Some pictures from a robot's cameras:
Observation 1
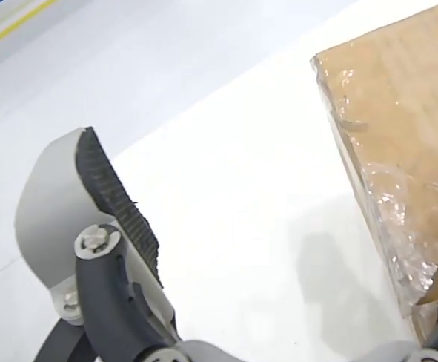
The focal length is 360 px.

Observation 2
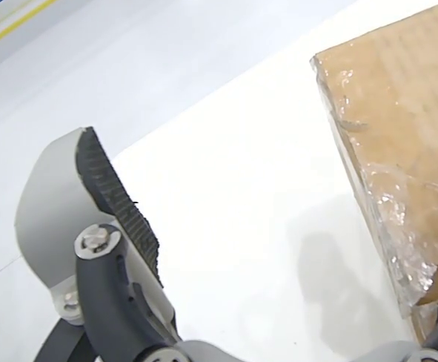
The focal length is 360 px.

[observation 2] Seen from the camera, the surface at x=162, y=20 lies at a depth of 176.3 cm.
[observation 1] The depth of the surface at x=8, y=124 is 190.0 cm.
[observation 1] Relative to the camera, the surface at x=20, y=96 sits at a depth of 197.4 cm.
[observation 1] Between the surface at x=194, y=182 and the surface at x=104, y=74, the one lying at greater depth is the surface at x=104, y=74.
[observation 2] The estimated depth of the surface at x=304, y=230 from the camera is 29.3 cm.
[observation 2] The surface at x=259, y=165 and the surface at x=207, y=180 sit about 5.4 cm from each other.
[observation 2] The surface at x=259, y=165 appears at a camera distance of 34.2 cm.
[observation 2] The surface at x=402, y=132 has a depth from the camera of 12.1 cm.
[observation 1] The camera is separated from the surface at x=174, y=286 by 32.6 cm.
